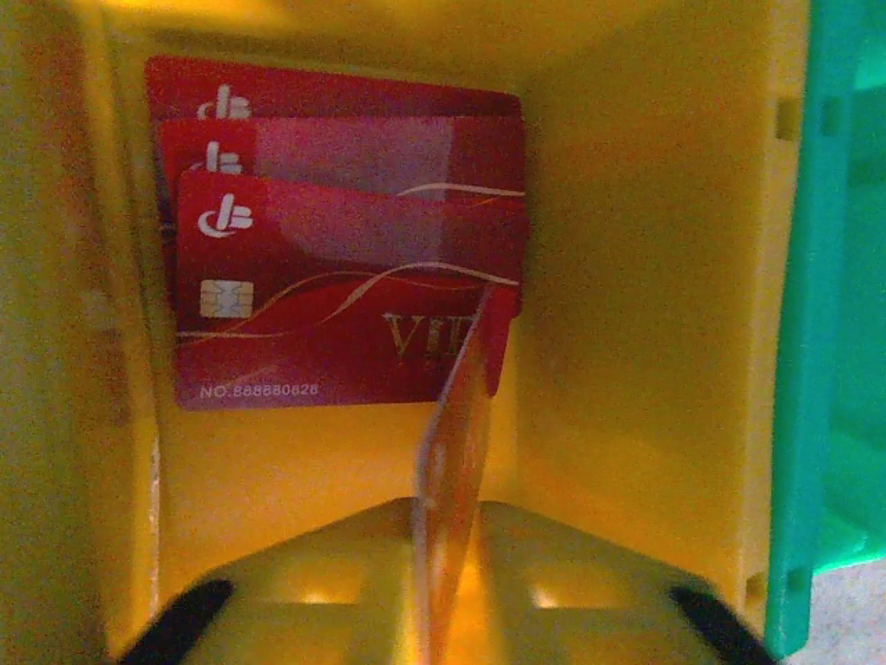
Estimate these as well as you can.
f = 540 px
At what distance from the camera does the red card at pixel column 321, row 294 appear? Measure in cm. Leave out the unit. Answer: 12.6
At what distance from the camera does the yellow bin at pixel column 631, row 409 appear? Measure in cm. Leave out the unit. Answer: 12.3
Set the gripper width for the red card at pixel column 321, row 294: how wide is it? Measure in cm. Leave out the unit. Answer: 5.1
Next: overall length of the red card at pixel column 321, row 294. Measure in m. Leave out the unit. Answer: 0.073
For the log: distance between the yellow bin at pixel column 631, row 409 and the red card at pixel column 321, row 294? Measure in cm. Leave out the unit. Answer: 7.6
